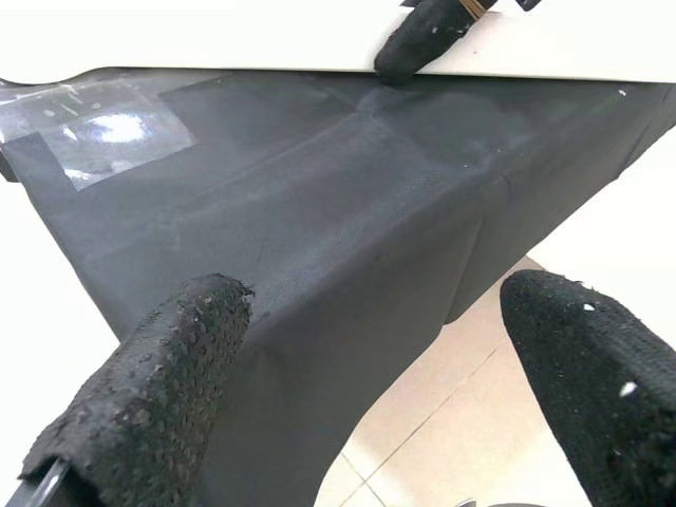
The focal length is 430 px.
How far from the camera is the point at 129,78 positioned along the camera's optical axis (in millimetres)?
256

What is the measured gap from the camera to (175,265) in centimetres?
17.6

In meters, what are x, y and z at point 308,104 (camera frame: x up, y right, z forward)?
(0.089, -0.019, 0.253)

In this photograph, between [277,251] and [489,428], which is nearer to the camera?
[277,251]

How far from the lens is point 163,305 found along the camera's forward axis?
7.7 centimetres

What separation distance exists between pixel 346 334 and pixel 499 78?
0.21 metres

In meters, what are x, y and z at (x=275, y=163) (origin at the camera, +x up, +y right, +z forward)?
(0.047, -0.034, 0.220)

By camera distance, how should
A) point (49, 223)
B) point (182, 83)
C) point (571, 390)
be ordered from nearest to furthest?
point (571, 390) < point (49, 223) < point (182, 83)

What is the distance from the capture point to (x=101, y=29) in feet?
0.81

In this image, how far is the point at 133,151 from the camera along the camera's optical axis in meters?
0.22

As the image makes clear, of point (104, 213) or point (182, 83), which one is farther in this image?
point (182, 83)

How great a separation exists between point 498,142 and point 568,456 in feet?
0.67

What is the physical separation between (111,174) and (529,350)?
200mm

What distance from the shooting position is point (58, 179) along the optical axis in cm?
20.3

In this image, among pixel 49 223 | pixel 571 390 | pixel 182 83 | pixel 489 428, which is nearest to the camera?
pixel 571 390

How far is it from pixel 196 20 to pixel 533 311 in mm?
254

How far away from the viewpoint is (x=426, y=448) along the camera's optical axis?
0.83m

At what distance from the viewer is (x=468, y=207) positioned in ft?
0.73

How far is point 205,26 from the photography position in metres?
0.25

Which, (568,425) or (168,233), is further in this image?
(168,233)

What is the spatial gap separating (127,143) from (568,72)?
274mm

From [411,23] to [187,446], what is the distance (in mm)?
241

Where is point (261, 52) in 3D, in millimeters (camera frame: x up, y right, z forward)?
(125, -49, 263)
